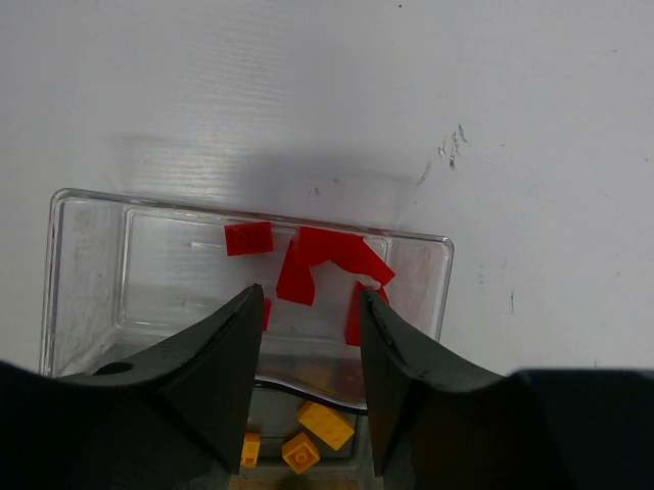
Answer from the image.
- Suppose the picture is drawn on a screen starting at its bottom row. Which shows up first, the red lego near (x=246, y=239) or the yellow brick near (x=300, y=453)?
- The yellow brick
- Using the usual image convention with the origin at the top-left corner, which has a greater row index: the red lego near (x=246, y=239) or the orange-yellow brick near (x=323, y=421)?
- The orange-yellow brick
